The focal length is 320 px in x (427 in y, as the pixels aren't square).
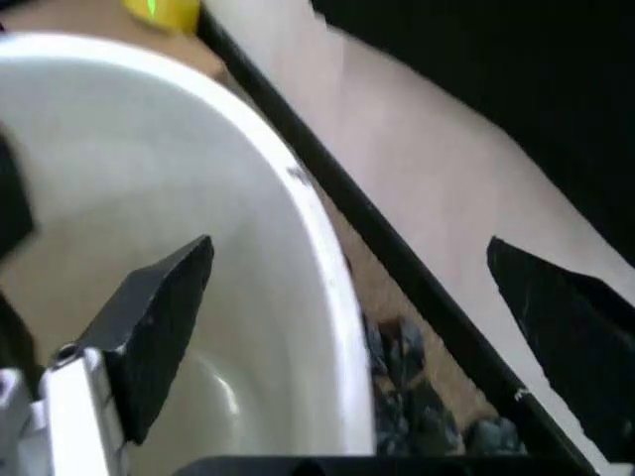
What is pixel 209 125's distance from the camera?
160 millimetres

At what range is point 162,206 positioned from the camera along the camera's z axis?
0.673 ft

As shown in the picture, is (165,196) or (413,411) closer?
(165,196)

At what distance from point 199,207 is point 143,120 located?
0.154 feet

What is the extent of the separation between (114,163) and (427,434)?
0.370 m

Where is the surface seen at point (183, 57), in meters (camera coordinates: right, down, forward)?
(-0.209, -0.218, 0.513)

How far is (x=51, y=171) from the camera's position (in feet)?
0.614

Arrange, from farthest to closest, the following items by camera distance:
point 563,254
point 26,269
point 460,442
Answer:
point 460,442
point 563,254
point 26,269

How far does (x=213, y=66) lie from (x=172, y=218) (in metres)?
0.375

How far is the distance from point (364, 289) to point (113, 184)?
1.051 feet

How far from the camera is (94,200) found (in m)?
0.203

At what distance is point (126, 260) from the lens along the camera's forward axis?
22.2 centimetres

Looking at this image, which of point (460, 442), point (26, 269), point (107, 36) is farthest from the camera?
point (107, 36)

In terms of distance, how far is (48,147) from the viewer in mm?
180

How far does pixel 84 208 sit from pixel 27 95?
6.0 centimetres

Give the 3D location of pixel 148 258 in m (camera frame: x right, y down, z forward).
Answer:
(-0.114, 0.010, 0.222)

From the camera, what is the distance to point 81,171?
0.632 ft

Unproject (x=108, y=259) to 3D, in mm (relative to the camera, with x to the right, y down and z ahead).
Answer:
(-141, 11, 220)

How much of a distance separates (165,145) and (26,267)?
0.368ft

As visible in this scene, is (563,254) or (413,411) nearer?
(563,254)

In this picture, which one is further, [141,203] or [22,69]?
[141,203]

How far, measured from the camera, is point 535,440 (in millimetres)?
355

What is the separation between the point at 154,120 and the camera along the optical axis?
171 mm
